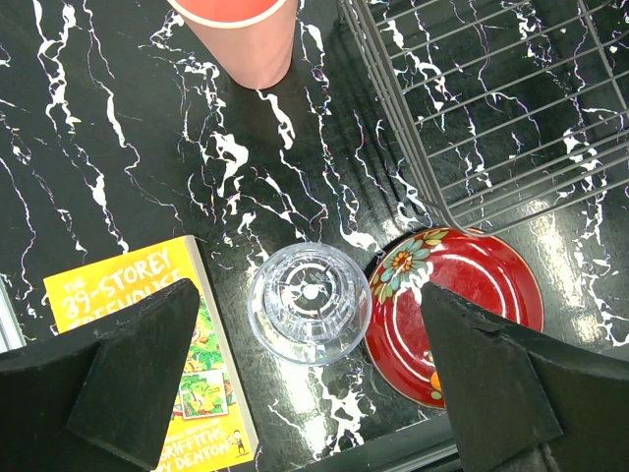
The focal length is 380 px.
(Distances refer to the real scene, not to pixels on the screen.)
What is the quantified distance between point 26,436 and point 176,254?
0.870 ft

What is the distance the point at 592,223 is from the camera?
13.68 inches

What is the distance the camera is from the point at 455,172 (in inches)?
13.67

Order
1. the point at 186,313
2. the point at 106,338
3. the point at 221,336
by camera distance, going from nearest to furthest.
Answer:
the point at 106,338 → the point at 186,313 → the point at 221,336

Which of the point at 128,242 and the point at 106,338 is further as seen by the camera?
the point at 128,242

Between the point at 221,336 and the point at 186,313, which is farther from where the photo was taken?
the point at 221,336

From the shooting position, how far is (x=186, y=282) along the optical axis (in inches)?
5.50

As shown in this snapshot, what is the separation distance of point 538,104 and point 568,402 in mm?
358

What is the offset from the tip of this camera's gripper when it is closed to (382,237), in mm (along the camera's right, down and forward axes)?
(62, -21, 197)

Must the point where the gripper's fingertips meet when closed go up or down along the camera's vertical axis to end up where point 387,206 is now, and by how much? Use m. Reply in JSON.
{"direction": "up", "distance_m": 0.050}

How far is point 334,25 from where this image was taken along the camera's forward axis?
1.137 feet

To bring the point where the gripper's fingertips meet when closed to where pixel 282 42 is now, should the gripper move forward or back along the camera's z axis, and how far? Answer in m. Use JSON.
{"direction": "forward", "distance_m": 0.125}

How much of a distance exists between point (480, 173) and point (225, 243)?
23.6cm

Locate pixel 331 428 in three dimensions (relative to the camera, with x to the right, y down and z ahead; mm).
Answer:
(14, 171, 346)

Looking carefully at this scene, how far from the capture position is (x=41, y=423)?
0.064 meters

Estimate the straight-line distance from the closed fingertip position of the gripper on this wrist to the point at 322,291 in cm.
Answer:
19.8

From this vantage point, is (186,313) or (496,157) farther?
(496,157)

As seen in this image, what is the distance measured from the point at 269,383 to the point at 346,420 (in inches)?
3.05

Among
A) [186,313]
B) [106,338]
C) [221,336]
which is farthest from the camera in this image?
[221,336]

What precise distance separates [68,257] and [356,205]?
0.872 ft

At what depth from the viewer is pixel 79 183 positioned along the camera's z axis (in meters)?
0.345

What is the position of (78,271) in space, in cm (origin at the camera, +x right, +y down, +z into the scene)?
(-20.1, 2.7, 32.1)

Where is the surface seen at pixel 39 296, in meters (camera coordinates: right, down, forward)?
(-0.251, 0.052, 0.345)

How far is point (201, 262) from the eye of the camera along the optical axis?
0.341 metres

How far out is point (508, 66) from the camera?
347mm

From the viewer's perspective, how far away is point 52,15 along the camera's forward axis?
0.346m

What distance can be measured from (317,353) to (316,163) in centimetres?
17.0
